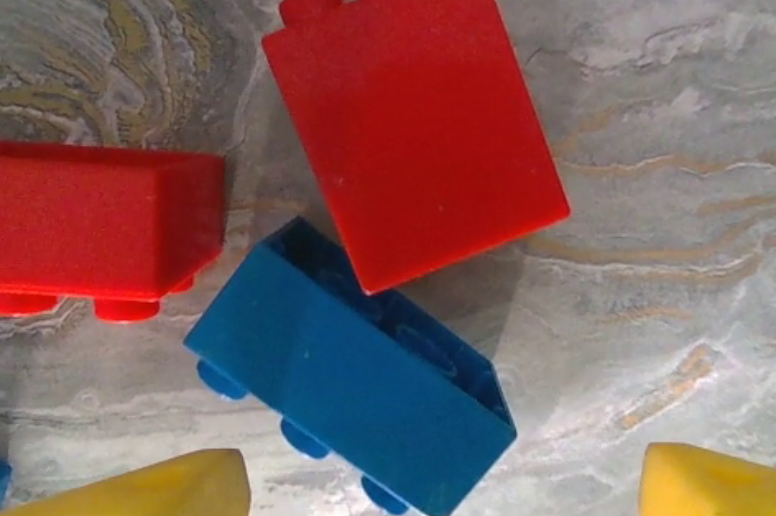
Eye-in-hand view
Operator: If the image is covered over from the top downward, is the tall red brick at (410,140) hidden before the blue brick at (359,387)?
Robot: Yes
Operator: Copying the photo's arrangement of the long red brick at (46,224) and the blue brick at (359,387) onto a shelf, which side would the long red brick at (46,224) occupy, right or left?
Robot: Left
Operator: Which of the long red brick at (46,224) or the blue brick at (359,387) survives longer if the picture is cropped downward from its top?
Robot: The blue brick
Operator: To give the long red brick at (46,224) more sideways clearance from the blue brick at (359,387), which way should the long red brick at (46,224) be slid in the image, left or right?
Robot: Left
